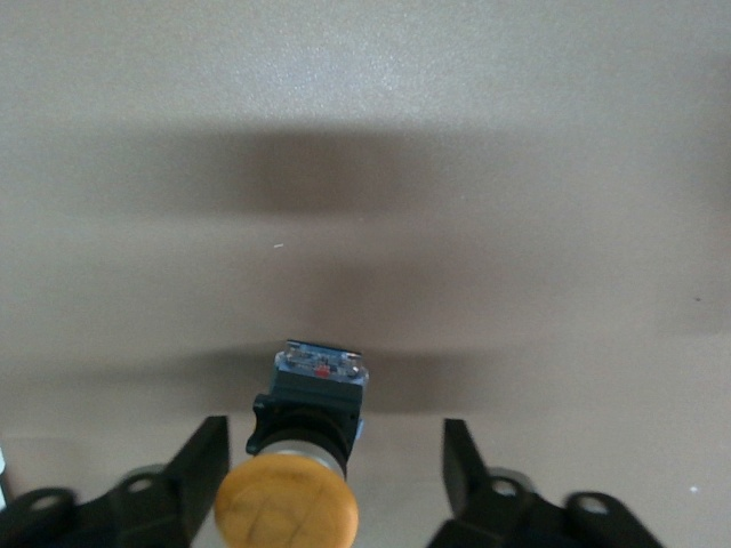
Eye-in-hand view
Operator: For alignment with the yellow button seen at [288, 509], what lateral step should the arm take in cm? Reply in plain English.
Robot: About 1.0 cm to the left.
